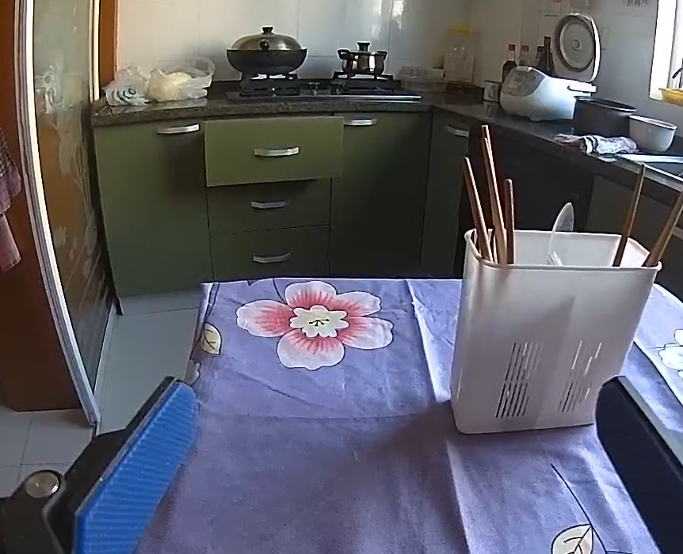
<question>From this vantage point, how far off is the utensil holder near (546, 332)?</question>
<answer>1.0 ft</answer>
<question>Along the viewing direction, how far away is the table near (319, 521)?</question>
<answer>1.0 ft</answer>
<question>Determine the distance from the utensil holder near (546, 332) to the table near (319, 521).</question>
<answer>0.7 ft</answer>
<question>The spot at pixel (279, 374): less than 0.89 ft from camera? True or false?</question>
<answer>false</answer>
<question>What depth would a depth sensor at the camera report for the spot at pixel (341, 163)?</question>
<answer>5.4 ft</answer>
